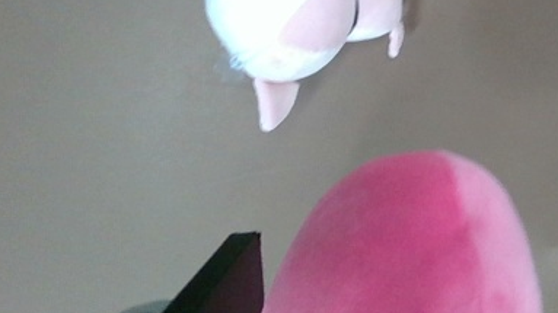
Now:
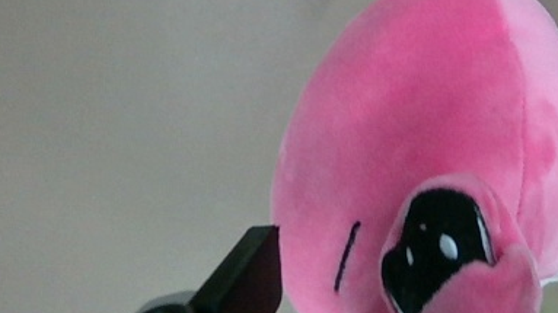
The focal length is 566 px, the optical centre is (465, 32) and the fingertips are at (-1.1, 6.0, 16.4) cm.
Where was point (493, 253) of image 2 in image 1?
out of view
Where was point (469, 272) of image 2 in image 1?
out of view
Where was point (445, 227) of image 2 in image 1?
out of view
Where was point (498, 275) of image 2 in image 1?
out of view
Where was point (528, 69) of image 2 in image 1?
[483, 262]
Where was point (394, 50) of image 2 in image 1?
[368, 244]
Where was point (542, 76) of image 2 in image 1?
[496, 267]
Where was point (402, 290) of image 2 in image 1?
out of view
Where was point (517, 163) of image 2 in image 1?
out of view
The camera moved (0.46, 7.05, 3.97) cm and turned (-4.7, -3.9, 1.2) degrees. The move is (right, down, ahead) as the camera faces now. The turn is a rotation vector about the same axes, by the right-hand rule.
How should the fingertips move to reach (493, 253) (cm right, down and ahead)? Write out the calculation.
Same point in image 1: out of view, so can't triangulate
Depth ≈ 15.5 cm
Right of the camera = (x − centre x) × depth / focal length = (493 − 465) × 15.5 / 566 = 0.8 cm
Down from the camera = (y − centre y) × depth / focal length = (253 − 32) × 15.5 / 566 = 6.1 cm
Offset = (right, down, depth) − fingertips = (0.8, 6.1, 15.5) − (-1.1, 6.0, 16.4) = (1.9, 0.1, -0.9) cm
Is that point where the fingertips would close? yes
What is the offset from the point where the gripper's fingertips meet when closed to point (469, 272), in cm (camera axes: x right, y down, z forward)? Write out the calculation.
Same point in image 1: out of view, so can't triangulate
Depth ≈ 15.3 cm
Right of the camera = (x − centre x) × depth / focal length = (469 − 465) × 15.3 / 566 = 0.1 cm
Down from the camera = (y − centre y) × depth / focal length = (272 − 32) × 15.3 / 566 = 6.5 cm
Offset = (right, down, depth) − fingertips = (0.1, 6.5, 15.3) − (-1.1, 6.0, 16.4) = (1.2, 0.5, -1.1) cm
Is that point where the fingertips would close? yes
